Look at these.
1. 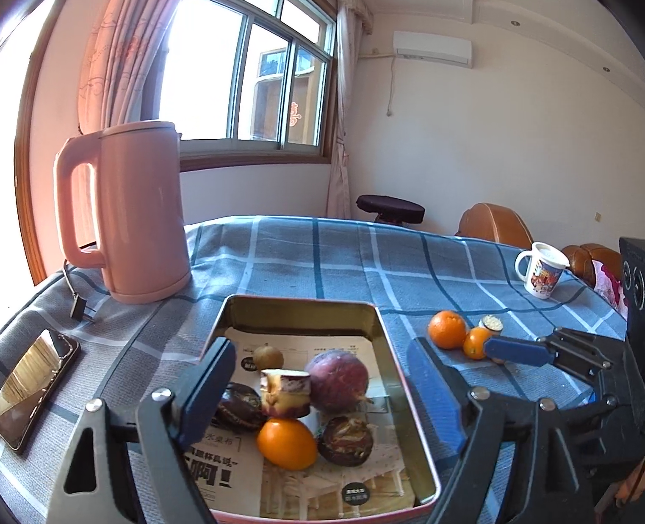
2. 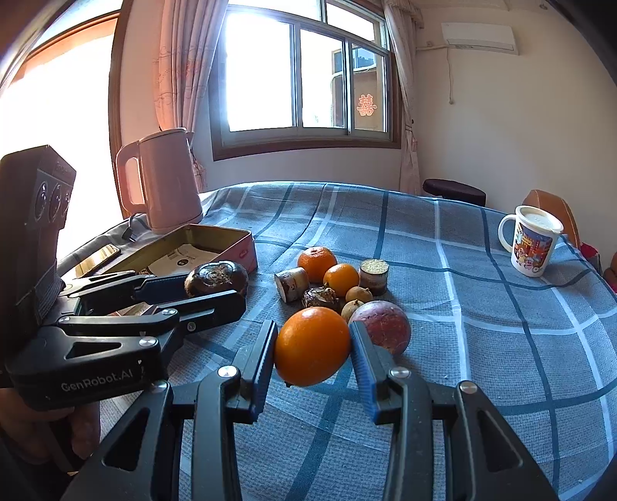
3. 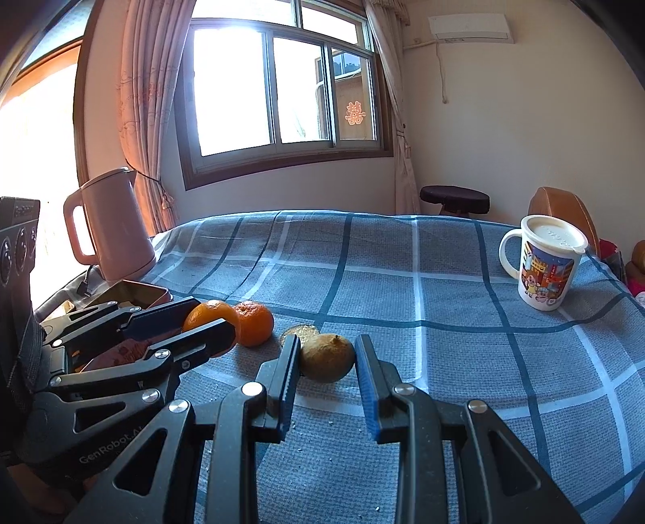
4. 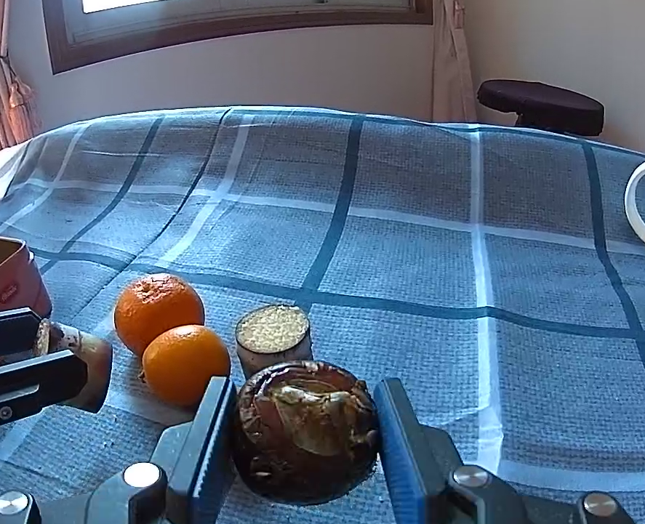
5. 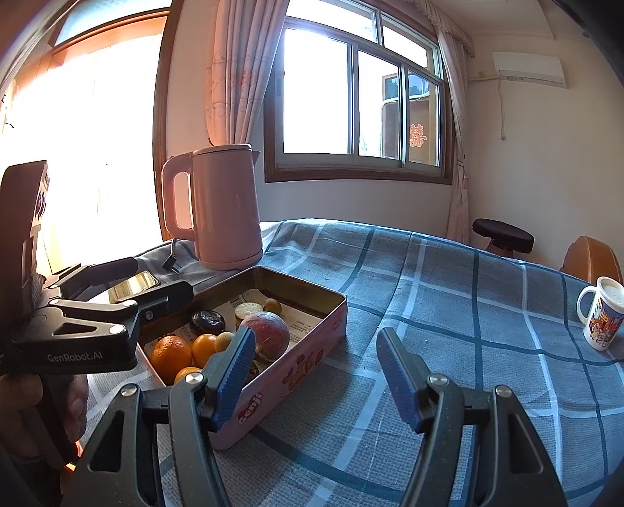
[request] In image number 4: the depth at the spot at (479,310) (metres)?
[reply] 0.242 metres
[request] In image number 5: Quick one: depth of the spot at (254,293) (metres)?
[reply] 0.333 metres
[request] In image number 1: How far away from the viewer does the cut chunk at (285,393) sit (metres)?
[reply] 0.146 metres
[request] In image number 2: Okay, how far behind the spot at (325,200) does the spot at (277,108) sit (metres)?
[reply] 0.832 metres
